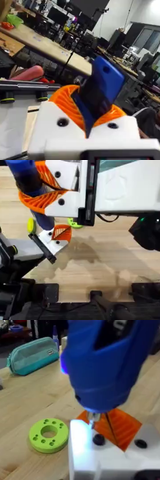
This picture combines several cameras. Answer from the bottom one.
The teal pouch at x=33, y=353 measures 0.106 m across.
Measured from the camera, the teal pouch at x=33, y=353 is 0.625 m away.
